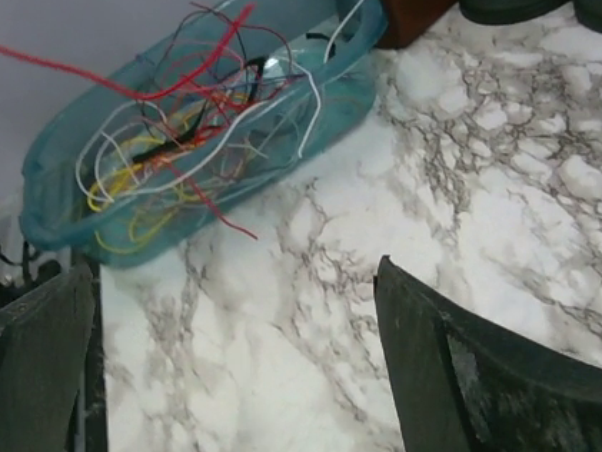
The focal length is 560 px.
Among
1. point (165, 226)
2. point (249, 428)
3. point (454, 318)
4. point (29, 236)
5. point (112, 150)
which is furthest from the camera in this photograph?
point (112, 150)

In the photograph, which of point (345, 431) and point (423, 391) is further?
point (345, 431)

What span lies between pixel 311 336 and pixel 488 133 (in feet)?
0.67

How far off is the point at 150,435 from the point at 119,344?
3.79 inches

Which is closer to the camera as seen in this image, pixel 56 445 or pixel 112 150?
pixel 56 445

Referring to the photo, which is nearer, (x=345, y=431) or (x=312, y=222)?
(x=345, y=431)

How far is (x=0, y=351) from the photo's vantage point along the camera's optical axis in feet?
0.30

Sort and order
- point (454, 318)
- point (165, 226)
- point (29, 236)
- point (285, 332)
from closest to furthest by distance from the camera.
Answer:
1. point (454, 318)
2. point (285, 332)
3. point (29, 236)
4. point (165, 226)

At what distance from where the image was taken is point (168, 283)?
0.47 metres

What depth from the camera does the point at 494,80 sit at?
0.47 meters

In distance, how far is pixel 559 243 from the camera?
350 millimetres

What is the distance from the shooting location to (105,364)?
44.1 centimetres

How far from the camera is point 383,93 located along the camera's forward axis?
518 millimetres

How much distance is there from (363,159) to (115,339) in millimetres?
254

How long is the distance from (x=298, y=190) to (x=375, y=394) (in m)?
0.20

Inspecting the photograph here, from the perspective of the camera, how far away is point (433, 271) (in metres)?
0.37

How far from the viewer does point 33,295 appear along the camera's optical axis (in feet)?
0.39

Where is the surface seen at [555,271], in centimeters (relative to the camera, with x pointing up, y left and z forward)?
(-2.6, -14.7, 33.9)

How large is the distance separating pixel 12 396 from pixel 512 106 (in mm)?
422

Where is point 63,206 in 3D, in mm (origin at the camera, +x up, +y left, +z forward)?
(19, 239, 546)

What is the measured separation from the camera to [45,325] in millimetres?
111

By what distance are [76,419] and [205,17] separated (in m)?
0.42

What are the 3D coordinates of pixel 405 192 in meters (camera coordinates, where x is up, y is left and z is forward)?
(0.026, -0.078, 0.429)
